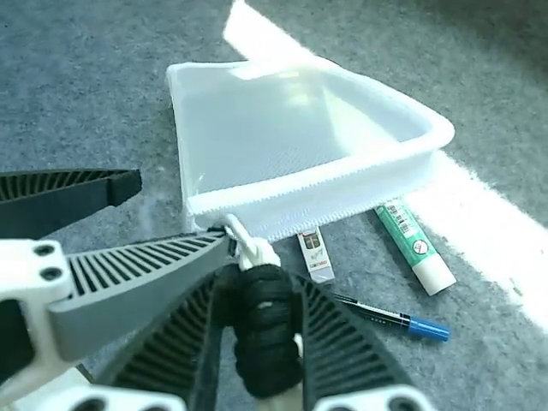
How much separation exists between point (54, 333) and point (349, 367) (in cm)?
8.1

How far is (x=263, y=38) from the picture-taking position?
0.36m

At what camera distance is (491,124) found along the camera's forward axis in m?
0.31

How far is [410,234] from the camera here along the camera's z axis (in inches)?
10.14

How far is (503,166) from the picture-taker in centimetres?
29.4

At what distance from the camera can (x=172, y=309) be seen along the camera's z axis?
0.10m

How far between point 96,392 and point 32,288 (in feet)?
0.15

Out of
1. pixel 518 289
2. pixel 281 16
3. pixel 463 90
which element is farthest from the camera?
pixel 281 16

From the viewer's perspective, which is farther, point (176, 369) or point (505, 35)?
point (505, 35)

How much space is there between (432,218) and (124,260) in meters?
0.22

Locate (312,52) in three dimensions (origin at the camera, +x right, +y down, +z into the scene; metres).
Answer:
(0.026, -0.137, 0.346)

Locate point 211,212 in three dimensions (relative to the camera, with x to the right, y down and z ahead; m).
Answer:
(-0.029, 0.003, 0.155)

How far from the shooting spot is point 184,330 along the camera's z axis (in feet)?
0.31

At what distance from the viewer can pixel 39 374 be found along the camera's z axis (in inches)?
4.30

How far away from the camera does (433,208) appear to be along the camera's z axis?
28.3 cm

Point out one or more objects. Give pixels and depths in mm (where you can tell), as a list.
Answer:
- pouch (282, 137)
- green tube (413, 246): 255 mm

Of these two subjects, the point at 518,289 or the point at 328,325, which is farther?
the point at 518,289
